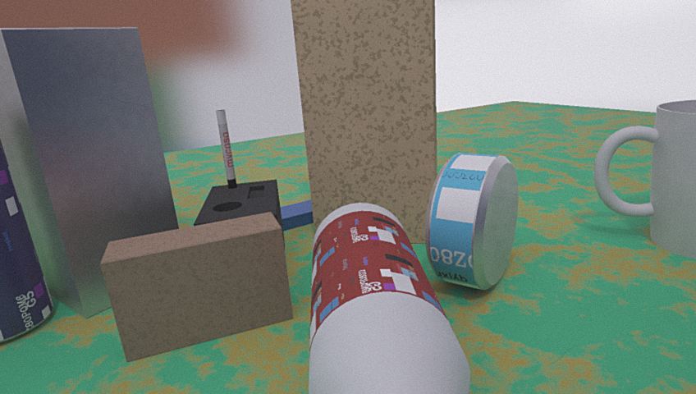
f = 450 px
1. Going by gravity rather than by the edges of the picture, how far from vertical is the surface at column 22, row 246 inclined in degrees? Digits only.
0
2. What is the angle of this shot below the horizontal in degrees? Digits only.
18
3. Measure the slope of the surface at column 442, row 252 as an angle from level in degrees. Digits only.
83
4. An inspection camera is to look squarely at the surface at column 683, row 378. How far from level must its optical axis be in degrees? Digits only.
90
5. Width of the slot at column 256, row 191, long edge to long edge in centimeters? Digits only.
1.2
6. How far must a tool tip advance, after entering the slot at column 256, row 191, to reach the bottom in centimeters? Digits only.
0.4
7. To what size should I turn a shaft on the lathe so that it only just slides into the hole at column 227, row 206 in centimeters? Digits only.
2.1
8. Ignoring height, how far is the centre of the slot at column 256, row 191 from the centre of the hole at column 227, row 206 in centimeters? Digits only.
3.5
